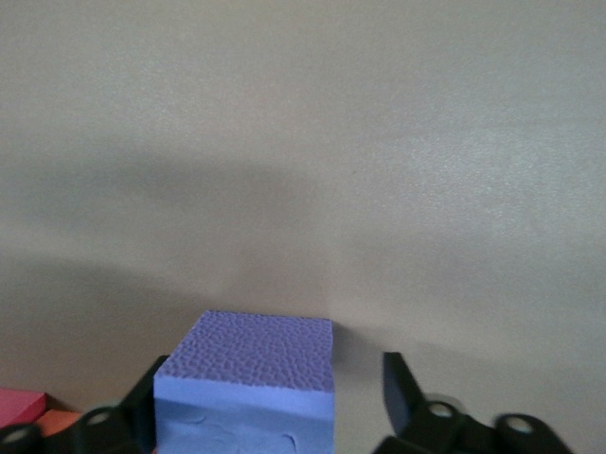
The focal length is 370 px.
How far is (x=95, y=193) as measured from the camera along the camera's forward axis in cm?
16.7

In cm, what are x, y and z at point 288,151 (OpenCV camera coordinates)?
(-0.7, -3.4, 16.3)

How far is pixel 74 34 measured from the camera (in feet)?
0.519

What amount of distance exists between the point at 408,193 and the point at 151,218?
0.118 metres

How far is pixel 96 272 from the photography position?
0.172 metres

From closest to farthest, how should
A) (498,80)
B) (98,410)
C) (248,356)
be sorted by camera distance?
(98,410) < (248,356) < (498,80)

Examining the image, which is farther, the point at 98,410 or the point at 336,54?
the point at 336,54

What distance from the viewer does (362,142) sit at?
0.162 meters

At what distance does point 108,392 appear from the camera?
181mm

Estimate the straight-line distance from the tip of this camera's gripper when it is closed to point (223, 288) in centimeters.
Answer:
4.2

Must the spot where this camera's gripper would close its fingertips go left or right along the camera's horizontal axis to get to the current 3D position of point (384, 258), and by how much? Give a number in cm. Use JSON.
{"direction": "right", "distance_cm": 4.7}

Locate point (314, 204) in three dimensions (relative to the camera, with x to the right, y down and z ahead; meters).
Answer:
(0.004, -0.011, 0.165)

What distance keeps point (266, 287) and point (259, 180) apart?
0.049 m

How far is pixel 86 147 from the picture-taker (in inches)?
6.48

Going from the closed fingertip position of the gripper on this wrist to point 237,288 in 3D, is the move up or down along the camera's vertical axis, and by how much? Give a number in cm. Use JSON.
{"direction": "up", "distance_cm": 3.2}

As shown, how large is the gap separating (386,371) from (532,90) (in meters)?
0.135

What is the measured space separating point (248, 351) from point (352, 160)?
9.1 cm

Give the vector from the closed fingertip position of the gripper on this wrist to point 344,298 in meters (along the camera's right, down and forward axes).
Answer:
(0.029, -0.027, 0.007)

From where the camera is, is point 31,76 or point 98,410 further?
point 31,76

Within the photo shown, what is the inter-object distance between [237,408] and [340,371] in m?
0.074

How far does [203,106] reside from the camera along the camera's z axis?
161mm

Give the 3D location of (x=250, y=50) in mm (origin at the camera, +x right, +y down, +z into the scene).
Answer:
(-24, -77, 158)

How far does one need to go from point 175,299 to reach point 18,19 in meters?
0.140

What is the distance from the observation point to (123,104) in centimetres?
16.2

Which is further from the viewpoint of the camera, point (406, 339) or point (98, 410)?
point (406, 339)

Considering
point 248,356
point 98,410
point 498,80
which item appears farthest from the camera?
point 498,80

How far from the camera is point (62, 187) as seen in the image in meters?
0.167
